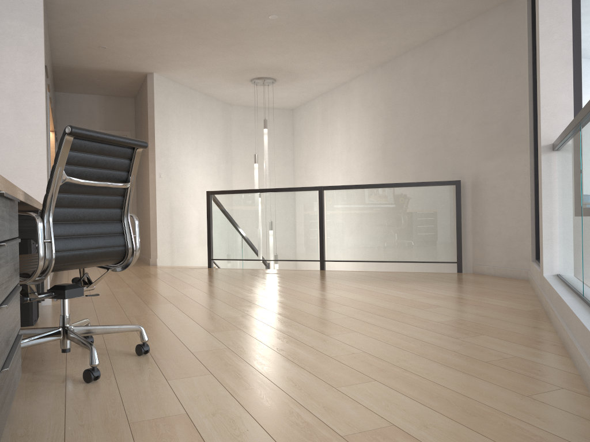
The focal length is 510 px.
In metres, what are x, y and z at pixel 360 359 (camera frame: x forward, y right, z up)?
(2.24, 0.29, -0.61)

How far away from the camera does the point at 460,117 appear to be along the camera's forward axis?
18.4ft

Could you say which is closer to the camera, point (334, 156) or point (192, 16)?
point (192, 16)

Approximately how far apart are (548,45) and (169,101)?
539 centimetres

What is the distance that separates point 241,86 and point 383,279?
4.32 m

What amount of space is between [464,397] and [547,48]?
8.93 feet

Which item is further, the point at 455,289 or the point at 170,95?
the point at 170,95

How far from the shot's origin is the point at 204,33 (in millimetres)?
5680

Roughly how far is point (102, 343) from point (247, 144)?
23.1ft

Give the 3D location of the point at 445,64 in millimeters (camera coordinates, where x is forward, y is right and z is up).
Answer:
(5801, 1711, 1782)

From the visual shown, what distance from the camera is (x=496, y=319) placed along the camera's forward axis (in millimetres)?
3027

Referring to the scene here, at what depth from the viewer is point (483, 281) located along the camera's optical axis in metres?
4.80

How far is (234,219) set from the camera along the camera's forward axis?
6516 mm

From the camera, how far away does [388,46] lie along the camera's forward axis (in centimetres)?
624

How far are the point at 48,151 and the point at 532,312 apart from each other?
13.5 feet

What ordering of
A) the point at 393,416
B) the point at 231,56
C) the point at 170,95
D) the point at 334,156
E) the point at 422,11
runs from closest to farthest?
the point at 393,416 < the point at 422,11 < the point at 231,56 < the point at 170,95 < the point at 334,156

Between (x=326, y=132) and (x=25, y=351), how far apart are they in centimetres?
662

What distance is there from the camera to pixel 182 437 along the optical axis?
1.47 meters

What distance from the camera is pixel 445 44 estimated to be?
19.0 feet

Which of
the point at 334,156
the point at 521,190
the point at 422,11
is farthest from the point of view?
the point at 334,156

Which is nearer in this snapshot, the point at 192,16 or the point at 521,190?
the point at 521,190

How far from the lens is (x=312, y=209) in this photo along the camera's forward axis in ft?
20.1

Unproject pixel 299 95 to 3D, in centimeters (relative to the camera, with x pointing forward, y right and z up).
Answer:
(860, 7, 212)
